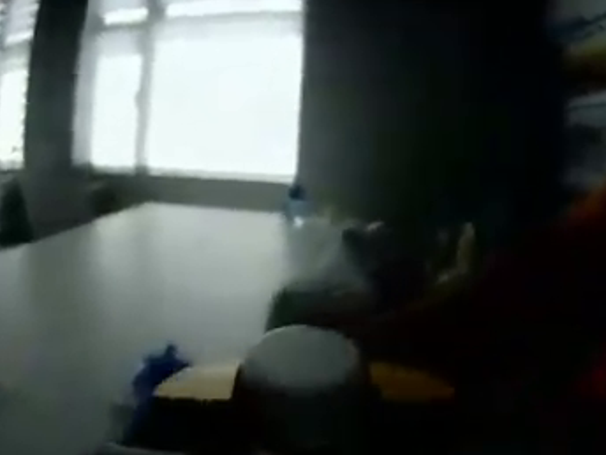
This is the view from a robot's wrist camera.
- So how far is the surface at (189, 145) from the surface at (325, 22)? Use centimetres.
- 121.0 centimetres.
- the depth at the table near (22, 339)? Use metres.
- 0.534 metres.
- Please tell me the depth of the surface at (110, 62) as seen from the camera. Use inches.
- 92.3 inches.
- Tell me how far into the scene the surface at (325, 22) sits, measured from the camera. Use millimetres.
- 2093 millimetres.
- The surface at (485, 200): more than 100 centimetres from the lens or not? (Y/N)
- Y.
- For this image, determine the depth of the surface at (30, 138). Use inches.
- 96.6 inches.
